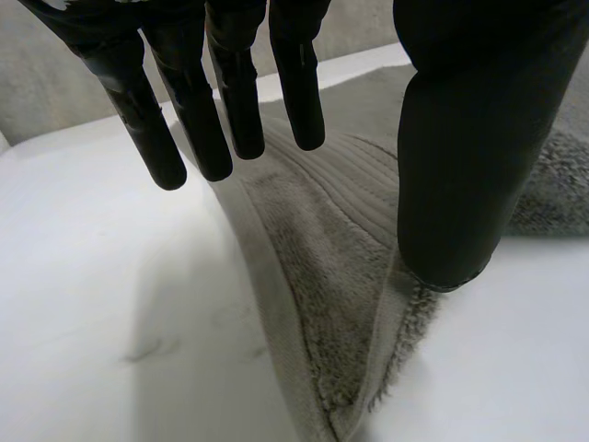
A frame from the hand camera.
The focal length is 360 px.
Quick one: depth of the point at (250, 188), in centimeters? 25.7 cm
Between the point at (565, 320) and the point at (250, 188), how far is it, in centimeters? 19.1 cm
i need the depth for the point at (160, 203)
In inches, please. 10.9 in
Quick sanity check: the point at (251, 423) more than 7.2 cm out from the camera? yes
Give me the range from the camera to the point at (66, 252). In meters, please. 0.240 m
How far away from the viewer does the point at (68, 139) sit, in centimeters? 53.9 cm
